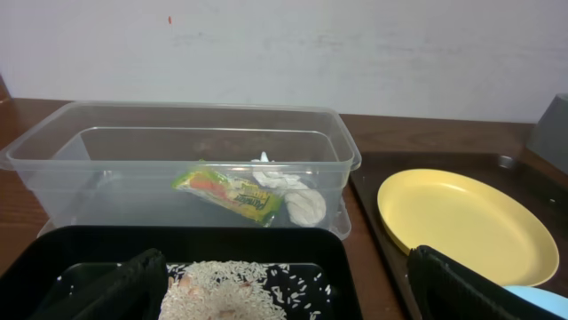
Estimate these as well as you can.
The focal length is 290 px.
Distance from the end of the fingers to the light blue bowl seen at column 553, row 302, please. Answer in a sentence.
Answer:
From the fingertips, the distance to the light blue bowl comes to 25cm.
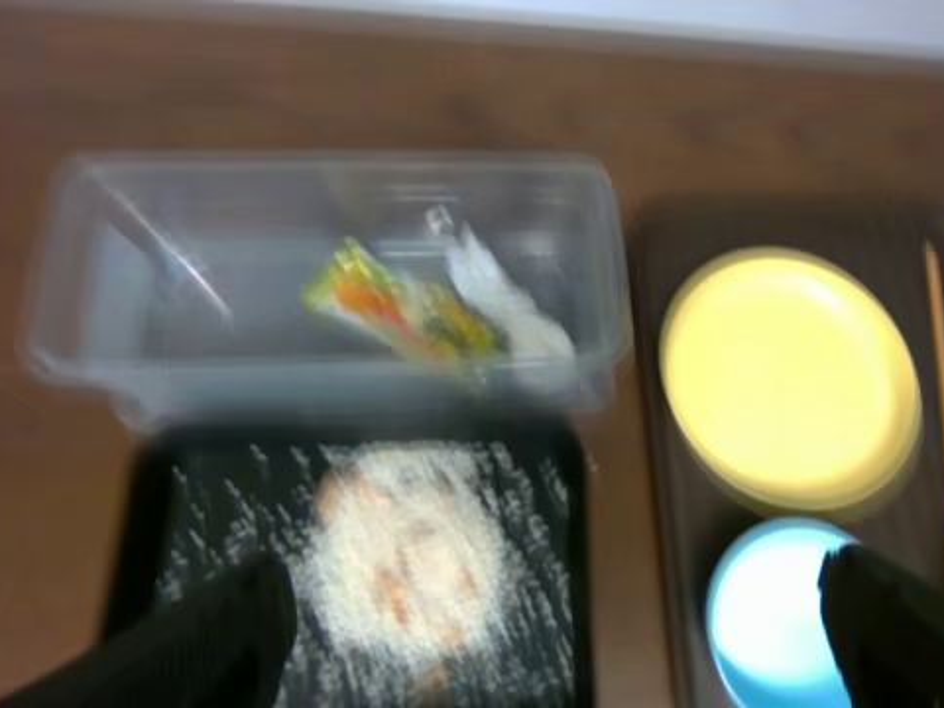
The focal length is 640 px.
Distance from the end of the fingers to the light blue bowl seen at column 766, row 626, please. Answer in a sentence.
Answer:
From the fingertips, the distance to the light blue bowl comes to 36cm.
